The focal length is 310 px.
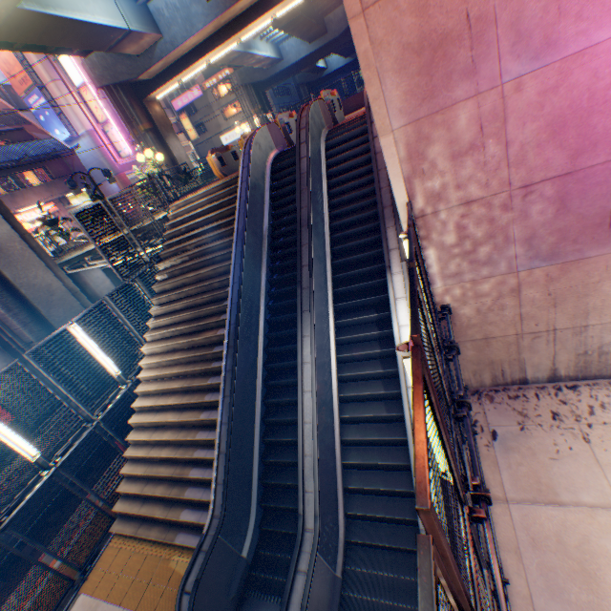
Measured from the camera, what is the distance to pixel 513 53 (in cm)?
398

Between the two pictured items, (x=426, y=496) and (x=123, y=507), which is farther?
(x=123, y=507)

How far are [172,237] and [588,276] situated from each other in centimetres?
1166

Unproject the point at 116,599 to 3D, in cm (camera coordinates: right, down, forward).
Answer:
(-408, 635, 661)

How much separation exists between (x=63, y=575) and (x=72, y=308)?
10956mm

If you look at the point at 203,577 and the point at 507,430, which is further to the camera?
the point at 507,430

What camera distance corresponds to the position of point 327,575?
4922mm

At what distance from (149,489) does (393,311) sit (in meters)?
7.53

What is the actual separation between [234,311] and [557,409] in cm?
727

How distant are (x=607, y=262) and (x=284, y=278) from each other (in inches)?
261

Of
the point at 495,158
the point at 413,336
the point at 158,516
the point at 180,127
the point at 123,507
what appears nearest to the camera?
the point at 413,336

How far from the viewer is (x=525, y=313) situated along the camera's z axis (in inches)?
235

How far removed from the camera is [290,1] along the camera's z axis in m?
16.4

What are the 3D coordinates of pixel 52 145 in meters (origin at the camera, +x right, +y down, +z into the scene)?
(-22.70, -14.38, 27.47)

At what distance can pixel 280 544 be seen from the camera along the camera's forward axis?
6.20 m

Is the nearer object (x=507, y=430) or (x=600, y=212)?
(x=600, y=212)

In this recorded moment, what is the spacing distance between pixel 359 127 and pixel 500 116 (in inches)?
222

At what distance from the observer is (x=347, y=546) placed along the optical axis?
572cm

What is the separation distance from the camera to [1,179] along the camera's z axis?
24.5 m

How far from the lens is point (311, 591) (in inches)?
175

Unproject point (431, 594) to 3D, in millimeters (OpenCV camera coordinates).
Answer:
(499, 1147, 1214)

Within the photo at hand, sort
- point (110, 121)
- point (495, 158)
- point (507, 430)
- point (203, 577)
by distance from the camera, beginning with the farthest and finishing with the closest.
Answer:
1. point (110, 121)
2. point (507, 430)
3. point (203, 577)
4. point (495, 158)

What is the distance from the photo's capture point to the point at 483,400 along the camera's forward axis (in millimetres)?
7016
